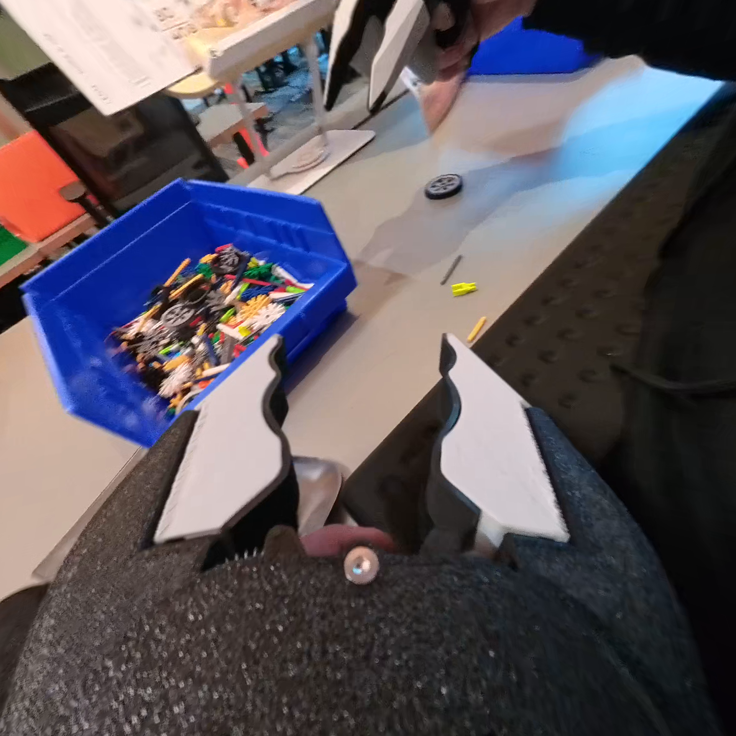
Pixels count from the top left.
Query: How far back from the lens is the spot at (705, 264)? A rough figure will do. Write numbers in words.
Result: eighteen centimetres
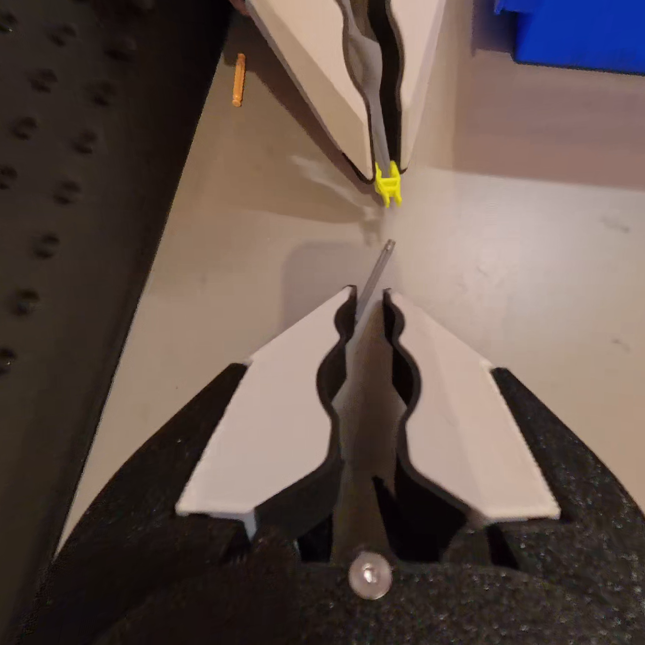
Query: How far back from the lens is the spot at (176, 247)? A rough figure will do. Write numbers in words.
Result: seventeen centimetres
